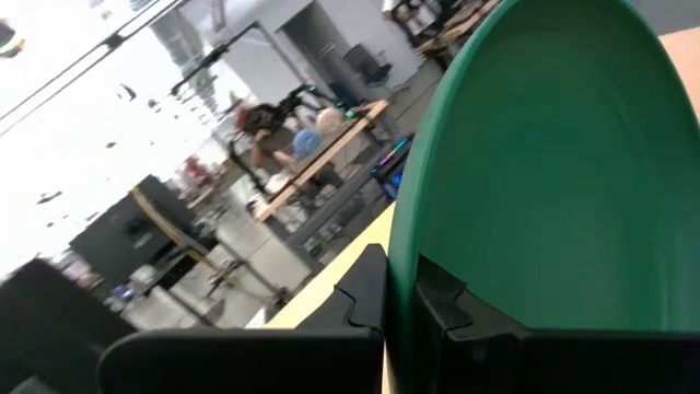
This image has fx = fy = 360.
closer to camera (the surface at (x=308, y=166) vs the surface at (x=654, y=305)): the surface at (x=654, y=305)
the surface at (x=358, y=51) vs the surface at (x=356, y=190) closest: the surface at (x=356, y=190)
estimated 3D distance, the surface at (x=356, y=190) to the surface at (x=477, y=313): 2.54 m
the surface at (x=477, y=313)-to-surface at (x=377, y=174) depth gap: 2.36 m
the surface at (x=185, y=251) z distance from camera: 2.27 m
